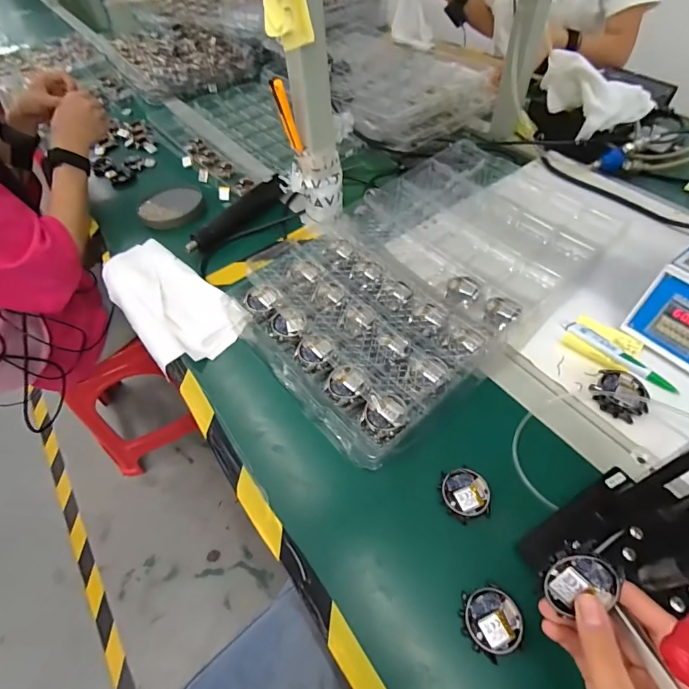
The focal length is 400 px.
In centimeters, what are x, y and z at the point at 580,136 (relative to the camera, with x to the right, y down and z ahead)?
(42.1, -37.2, 72.3)

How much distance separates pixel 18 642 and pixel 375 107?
1.484m

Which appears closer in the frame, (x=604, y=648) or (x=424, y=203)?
(x=604, y=648)

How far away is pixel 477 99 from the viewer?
34.00 inches

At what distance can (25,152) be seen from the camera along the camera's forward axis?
0.775 metres

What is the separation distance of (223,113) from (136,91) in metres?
0.262

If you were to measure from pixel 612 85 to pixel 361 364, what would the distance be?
0.700 m

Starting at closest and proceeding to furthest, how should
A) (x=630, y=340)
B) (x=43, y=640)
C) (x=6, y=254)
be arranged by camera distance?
(x=630, y=340) < (x=6, y=254) < (x=43, y=640)

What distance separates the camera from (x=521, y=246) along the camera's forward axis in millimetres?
569

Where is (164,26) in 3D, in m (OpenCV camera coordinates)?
(-0.542, -0.958, 1.219)

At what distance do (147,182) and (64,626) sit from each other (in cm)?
109.5

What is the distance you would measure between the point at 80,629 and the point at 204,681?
0.836m

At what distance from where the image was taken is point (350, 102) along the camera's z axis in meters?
0.828

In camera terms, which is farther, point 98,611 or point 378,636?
point 98,611

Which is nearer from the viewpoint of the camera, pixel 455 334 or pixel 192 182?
pixel 455 334

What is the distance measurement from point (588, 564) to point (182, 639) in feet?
3.478

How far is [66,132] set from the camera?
2.206ft

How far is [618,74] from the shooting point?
0.823 m

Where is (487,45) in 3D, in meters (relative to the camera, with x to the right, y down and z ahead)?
(0.417, -0.871, 1.179)

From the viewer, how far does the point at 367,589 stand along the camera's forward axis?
0.838 m

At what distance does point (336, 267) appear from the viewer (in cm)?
56.7

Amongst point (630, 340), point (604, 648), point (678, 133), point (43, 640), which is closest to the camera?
point (604, 648)

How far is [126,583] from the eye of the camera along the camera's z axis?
3.437ft
